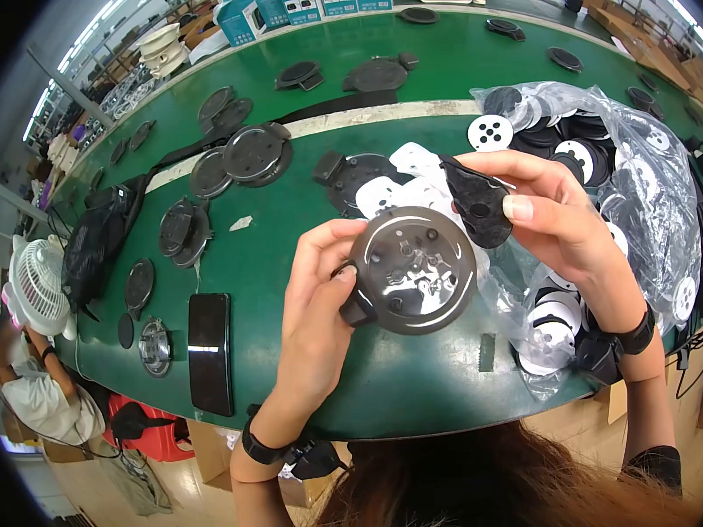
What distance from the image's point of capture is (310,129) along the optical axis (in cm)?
36.2

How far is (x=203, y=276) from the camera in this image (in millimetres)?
336

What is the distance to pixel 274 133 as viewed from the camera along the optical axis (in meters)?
0.345

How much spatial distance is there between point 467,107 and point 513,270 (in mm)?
261

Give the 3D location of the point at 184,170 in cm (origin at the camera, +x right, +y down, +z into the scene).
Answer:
(-31.1, -16.9, 40.5)

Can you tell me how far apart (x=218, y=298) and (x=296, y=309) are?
19.8 cm

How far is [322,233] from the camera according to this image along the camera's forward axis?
17.7 centimetres

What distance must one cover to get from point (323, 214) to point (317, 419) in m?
0.238

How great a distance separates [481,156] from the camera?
13.9 centimetres

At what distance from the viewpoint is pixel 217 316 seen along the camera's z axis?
303mm

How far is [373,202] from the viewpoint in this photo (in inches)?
11.19

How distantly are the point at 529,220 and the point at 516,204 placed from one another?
0.011m

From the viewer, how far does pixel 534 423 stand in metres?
0.647

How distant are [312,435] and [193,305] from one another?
0.223 m

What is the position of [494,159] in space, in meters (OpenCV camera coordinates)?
(0.085, -0.064, 0.139)

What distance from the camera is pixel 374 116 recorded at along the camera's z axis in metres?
0.346

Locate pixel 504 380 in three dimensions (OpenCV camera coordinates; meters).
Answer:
(0.158, 0.124, 0.232)
